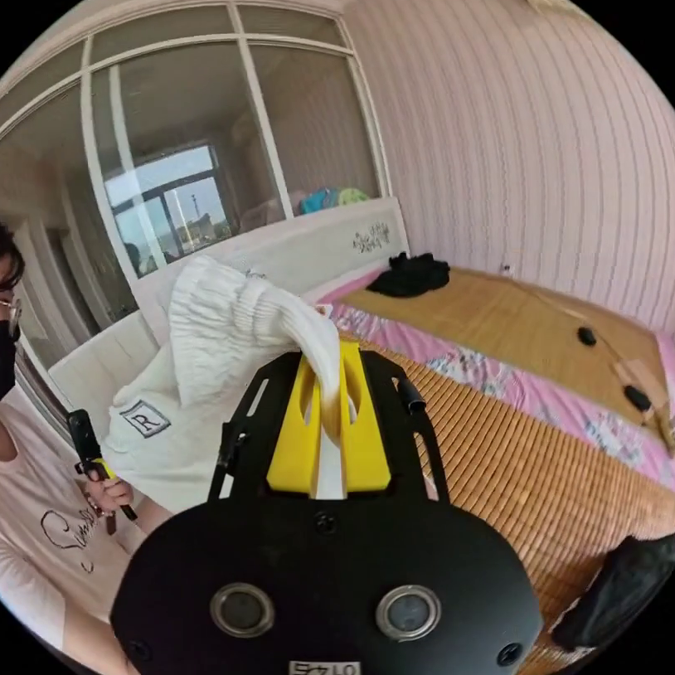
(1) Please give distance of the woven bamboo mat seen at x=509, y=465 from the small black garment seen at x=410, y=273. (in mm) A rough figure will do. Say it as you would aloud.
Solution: one thousand one hundred ninety-nine millimetres
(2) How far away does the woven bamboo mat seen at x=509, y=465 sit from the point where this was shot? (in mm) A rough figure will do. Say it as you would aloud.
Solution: four hundred fifty-five millimetres
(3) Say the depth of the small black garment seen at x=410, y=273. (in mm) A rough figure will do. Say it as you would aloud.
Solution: one thousand four hundred five millimetres
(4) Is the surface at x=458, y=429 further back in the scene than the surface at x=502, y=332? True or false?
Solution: false
